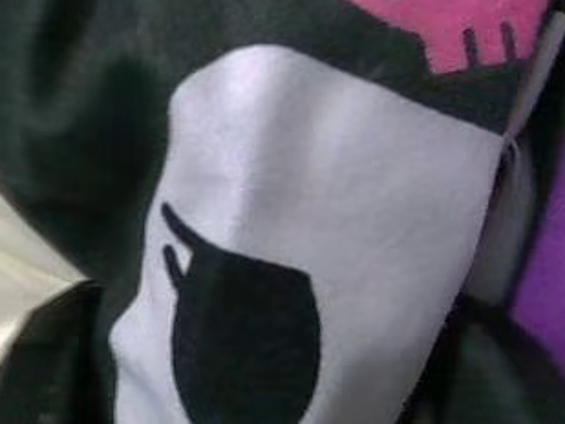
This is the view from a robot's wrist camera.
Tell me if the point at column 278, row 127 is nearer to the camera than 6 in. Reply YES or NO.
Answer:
YES
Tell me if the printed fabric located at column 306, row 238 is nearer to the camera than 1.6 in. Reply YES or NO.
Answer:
NO
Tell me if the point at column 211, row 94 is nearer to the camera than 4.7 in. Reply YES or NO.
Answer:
YES
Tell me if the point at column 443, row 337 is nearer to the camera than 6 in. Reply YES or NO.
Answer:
YES
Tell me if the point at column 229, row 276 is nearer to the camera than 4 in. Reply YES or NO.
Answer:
YES
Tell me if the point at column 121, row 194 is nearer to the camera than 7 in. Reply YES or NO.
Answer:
YES
